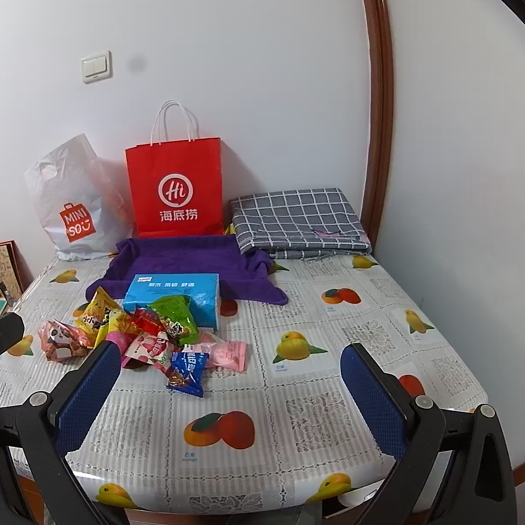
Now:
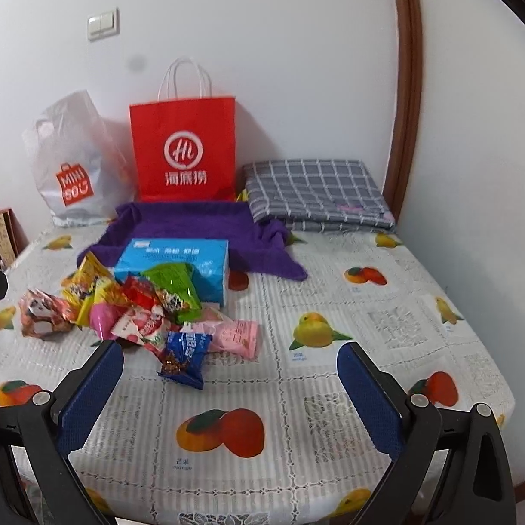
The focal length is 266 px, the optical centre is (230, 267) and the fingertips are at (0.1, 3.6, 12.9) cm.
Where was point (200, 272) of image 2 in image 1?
[196, 303]
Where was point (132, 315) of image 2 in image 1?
[141, 340]
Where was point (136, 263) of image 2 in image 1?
[141, 296]
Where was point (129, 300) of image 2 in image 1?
[138, 328]
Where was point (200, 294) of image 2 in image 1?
[197, 321]
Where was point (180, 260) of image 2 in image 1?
[179, 293]
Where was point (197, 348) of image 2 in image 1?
[197, 365]
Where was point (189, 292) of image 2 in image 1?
[188, 319]
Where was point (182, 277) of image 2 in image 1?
[181, 307]
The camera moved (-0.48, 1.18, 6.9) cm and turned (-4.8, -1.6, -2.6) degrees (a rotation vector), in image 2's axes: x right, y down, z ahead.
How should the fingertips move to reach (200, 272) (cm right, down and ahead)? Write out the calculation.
Same point in image 1: (196, 303)
Lens distortion: small
Without the rotation = (196, 303) rotated by (4.8, 1.6, 2.6) degrees = (203, 279)
Parallax in y = 279 - 272 = 7 px, too small to triangulate
Depth ≈ 33.5 cm
Right of the camera = (x - centre x) × depth / focal length = (200 - 230) × 33.5 / 266 = -3.8 cm
Down from the camera = (y - centre y) × depth / focal length = (272 - 267) × 33.5 / 266 = 0.6 cm
Offset = (right, down, depth) - fingertips = (-3.8, 0.6, 33.5) - (0.1, 3.6, 12.9) = (-3.9, -3.0, 20.6) cm
Would the fingertips close on that exact spot? no
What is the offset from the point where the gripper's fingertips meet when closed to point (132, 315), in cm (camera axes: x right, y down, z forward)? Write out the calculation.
Same point in image 1: (141, 340)
Lens distortion: too large to triangulate
Depth ≈ 30.3 cm
Right of the camera ≈ -11.9 cm
Down from the camera ≈ 5.8 cm
Offset = (right, down, depth) - fingertips = (-11.9, 5.8, 30.3) - (0.1, 3.6, 12.9) = (-12.0, 2.2, 17.4) cm
Would the fingertips close on that exact spot? no
